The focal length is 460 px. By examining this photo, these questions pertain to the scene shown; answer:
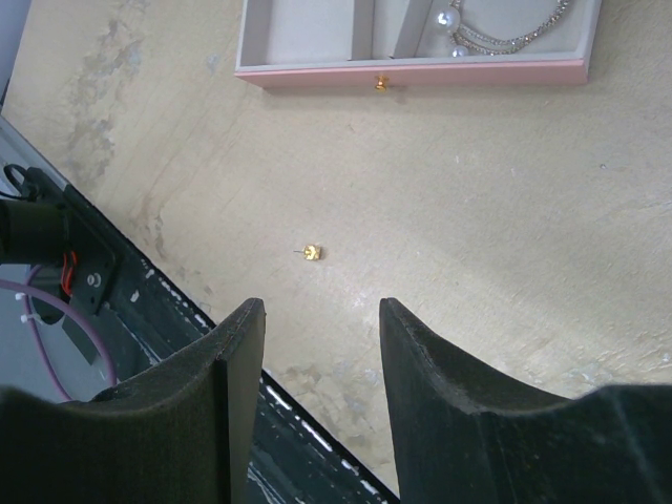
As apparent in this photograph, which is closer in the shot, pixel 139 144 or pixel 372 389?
pixel 372 389

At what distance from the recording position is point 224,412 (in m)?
0.087

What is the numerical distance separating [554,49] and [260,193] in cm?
21.0

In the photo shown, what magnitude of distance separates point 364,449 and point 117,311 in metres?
0.272

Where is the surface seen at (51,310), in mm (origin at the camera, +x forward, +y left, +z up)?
(476, 304, -62)

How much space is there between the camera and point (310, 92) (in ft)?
1.061

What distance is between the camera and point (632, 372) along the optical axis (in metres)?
0.222

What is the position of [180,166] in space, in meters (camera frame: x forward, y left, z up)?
(0.392, 0.135, 0.074)

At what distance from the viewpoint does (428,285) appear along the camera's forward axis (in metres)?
0.276

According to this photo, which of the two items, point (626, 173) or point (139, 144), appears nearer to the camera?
point (626, 173)

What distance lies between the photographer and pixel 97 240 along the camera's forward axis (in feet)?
1.421

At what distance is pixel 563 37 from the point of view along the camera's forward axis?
23.6 centimetres

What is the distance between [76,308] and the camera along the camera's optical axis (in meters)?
0.448

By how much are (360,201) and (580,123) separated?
0.131 meters

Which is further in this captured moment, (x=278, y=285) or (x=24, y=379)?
(x=24, y=379)

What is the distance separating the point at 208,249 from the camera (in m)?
0.372

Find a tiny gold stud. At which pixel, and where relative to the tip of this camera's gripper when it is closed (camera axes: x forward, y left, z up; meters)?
(312, 252), offset (0.168, 0.012, 0.017)

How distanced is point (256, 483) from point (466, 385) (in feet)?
0.999
